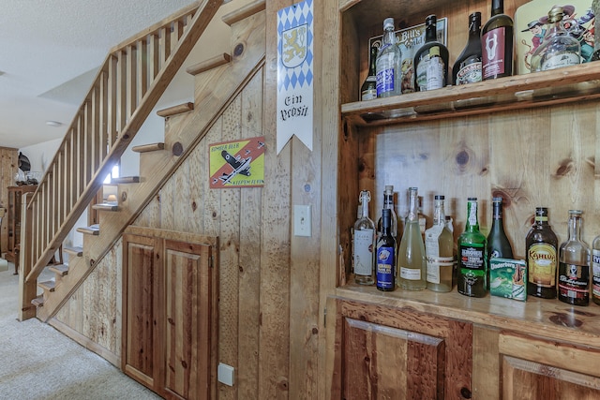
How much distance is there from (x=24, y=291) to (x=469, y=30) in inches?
157

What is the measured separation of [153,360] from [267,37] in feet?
6.29

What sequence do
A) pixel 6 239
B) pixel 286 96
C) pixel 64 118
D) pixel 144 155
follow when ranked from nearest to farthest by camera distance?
pixel 286 96
pixel 144 155
pixel 64 118
pixel 6 239

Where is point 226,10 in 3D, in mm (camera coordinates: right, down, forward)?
(-516, -1327, 2035)

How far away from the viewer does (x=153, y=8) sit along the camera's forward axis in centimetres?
182

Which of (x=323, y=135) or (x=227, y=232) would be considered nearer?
(x=323, y=135)

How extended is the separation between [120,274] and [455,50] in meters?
2.32

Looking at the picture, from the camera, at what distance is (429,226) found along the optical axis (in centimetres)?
113

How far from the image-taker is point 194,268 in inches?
60.6

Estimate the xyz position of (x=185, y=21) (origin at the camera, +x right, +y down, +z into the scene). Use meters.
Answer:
(-0.66, -1.03, 1.67)

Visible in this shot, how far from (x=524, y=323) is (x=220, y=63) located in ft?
5.11

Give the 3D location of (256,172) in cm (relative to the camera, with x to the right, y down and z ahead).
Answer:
(-20, -12, 133)

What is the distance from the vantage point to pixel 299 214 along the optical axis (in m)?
1.18

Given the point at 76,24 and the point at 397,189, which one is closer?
the point at 397,189

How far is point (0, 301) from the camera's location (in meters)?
3.27

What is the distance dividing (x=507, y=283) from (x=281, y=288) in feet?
2.65

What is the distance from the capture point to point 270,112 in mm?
1280

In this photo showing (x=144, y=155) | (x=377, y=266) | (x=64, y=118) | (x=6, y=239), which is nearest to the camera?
(x=377, y=266)

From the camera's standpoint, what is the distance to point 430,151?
112 cm

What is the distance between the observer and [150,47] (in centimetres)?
183

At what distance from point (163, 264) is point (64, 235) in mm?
1478

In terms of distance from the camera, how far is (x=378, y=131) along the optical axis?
4.03ft
